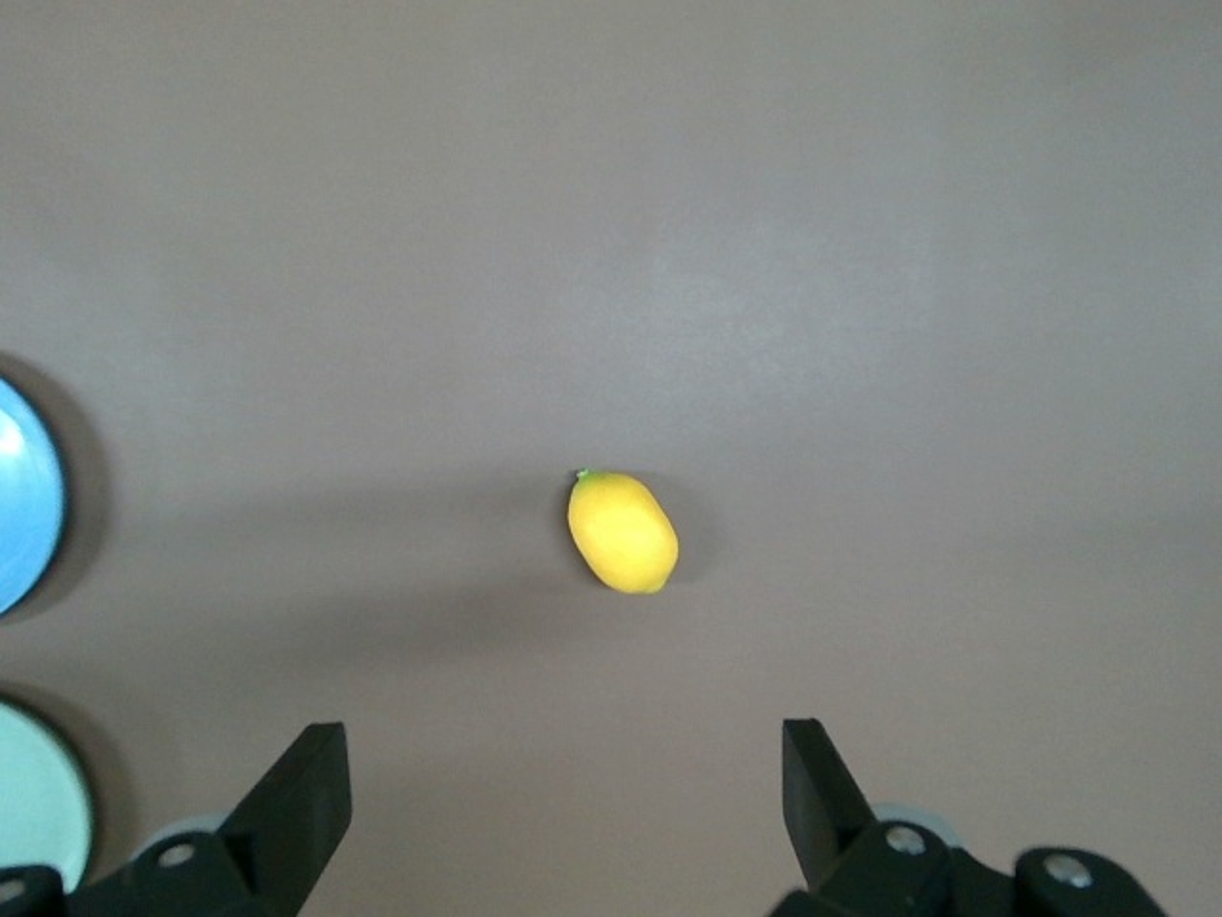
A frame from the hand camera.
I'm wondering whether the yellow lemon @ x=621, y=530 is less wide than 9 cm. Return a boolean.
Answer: True
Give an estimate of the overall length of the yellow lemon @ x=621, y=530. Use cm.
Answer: 9.5 cm.
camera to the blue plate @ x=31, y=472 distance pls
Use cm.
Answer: 50.0 cm.
